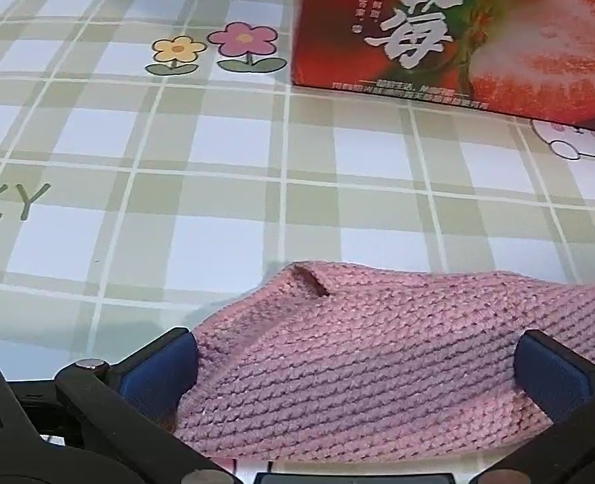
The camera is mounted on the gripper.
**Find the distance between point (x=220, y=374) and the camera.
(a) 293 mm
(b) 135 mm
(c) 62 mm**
(b) 135 mm

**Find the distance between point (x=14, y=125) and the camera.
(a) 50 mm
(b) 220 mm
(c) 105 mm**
(b) 220 mm

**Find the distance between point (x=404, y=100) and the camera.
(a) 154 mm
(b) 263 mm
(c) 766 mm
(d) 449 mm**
(b) 263 mm

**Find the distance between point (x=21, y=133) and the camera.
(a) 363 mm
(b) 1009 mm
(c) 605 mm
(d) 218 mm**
(d) 218 mm

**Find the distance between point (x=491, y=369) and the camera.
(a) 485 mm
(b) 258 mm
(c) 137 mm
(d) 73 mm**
(c) 137 mm

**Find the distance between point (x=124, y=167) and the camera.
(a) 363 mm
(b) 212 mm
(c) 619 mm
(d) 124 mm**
(b) 212 mm

